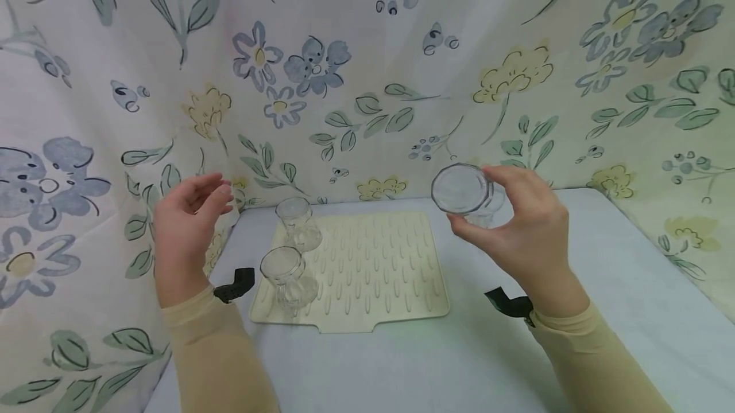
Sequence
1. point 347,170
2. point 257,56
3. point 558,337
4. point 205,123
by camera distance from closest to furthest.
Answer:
point 558,337 < point 257,56 < point 205,123 < point 347,170

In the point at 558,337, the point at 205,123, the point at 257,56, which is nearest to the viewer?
the point at 558,337

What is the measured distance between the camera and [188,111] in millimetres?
521

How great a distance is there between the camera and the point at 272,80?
0.475 m

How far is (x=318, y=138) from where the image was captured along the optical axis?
1.966 feet

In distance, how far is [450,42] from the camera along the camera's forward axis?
1.488 feet

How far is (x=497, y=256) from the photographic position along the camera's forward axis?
1.039 ft

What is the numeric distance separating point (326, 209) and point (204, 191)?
37.8cm

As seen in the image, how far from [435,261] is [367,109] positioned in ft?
1.273

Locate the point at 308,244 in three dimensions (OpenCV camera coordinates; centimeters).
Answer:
(-14.5, 10.1, 64.6)

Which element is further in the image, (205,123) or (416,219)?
(416,219)

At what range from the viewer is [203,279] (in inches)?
14.57

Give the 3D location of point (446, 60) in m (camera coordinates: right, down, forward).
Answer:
(0.138, -0.287, 0.474)

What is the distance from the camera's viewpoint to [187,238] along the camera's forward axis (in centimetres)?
33.5

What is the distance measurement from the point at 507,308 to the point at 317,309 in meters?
0.346

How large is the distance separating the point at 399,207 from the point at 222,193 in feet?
1.556

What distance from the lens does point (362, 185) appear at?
28.35 inches

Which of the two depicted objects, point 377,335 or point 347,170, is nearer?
point 377,335

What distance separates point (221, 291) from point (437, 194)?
336 millimetres

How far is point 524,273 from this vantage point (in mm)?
303

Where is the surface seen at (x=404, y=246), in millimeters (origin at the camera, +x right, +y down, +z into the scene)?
(85, 106, 637)

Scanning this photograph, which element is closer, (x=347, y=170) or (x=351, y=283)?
(x=351, y=283)

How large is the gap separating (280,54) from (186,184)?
271 mm
